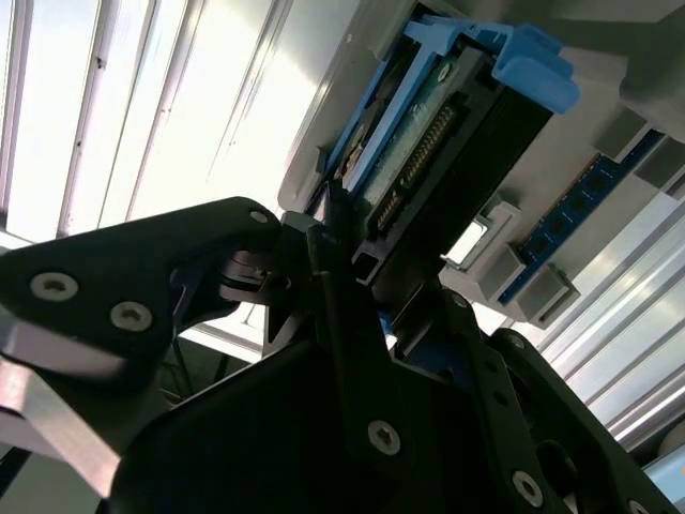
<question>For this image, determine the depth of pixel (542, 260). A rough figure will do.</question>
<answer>26 cm</answer>
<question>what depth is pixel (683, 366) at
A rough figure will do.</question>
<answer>35 cm</answer>
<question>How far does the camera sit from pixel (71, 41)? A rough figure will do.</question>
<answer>23 cm</answer>
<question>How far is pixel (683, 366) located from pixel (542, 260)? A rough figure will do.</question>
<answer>20 cm</answer>
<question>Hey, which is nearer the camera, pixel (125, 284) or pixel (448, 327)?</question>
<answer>pixel (125, 284)</answer>
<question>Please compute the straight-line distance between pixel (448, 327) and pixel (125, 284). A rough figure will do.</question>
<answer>8 cm</answer>
